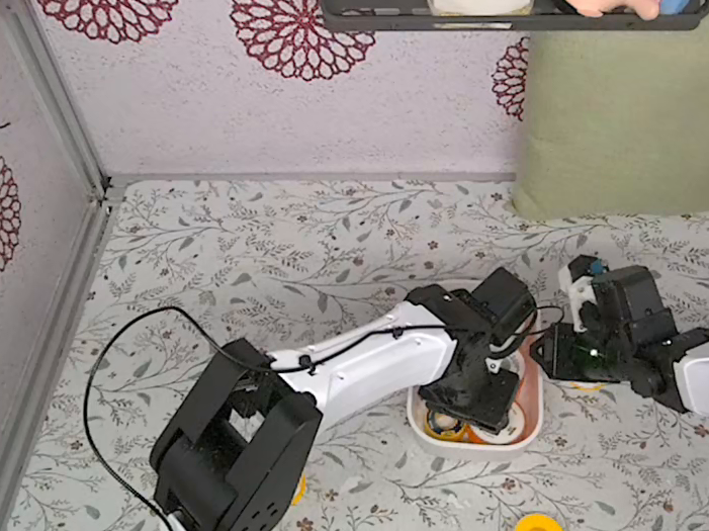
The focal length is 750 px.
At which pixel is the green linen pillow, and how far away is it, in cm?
(613, 120), 103.5 cm
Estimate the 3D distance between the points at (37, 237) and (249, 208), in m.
0.309
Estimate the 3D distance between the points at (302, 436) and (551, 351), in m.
0.412
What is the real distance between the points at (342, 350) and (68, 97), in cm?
79.3
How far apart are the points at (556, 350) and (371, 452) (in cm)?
26.9
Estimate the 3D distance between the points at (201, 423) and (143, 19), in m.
0.732
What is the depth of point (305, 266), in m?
1.129
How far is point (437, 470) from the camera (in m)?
0.922
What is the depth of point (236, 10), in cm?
105.3
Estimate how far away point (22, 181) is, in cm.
106.2
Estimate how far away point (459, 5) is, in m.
0.921
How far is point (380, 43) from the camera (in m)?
1.105
